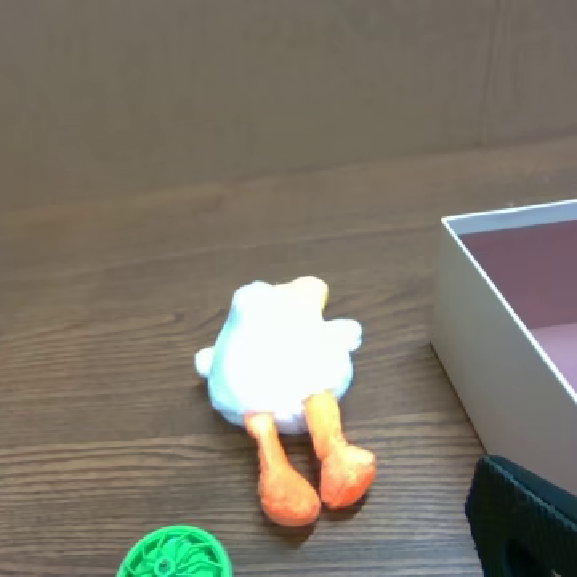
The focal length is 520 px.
gripper-frame offset to the green ridged plastic wheel? Report lengths in inches. Just the number. Count left and down and forward as positive.
Answer:
[+0.7, +5.1, +3.2]
